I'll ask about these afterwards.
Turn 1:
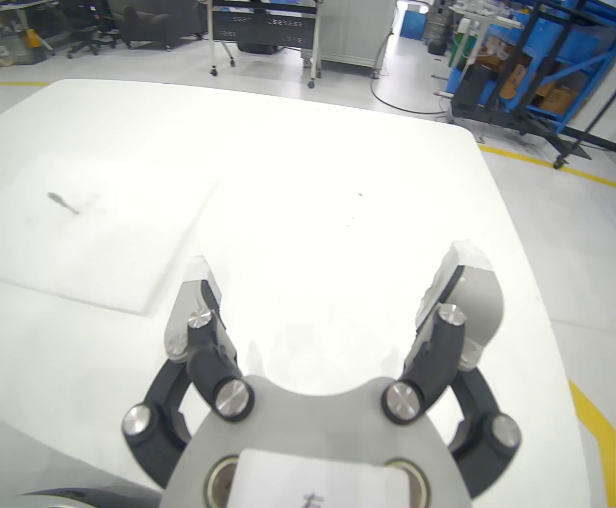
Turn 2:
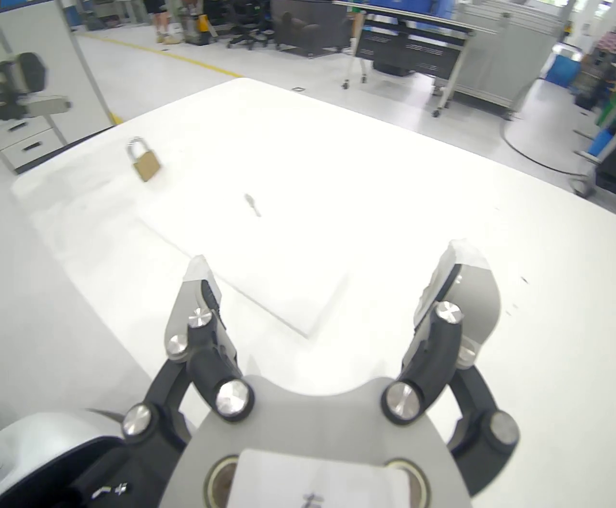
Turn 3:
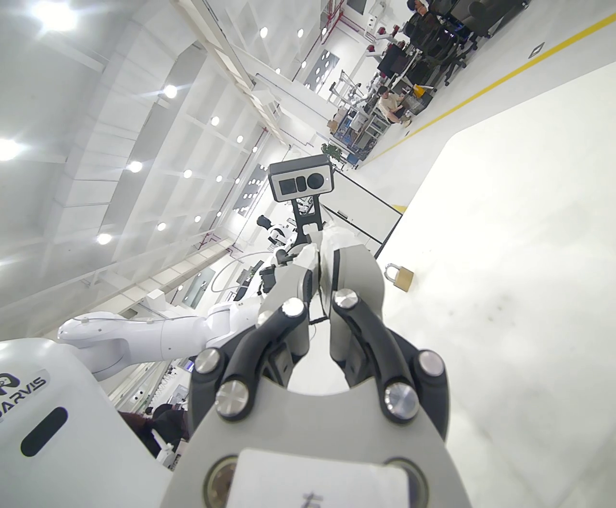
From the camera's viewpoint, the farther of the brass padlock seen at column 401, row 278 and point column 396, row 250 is point column 396, row 250.
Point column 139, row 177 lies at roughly 375.3 centimeters from the camera.
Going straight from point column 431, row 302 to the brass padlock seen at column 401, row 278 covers 9.1 centimeters.
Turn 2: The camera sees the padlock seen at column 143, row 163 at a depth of 36.1 centimeters.
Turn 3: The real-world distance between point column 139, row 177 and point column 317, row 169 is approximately 452.5 centimeters.
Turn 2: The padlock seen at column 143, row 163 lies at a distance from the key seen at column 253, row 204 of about 19.5 centimeters.
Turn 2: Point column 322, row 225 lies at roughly 31.1 centimeters from the camera.
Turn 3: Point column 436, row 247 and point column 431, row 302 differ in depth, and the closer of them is point column 431, row 302.
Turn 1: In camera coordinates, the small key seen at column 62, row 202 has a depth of 28.0 centimeters.
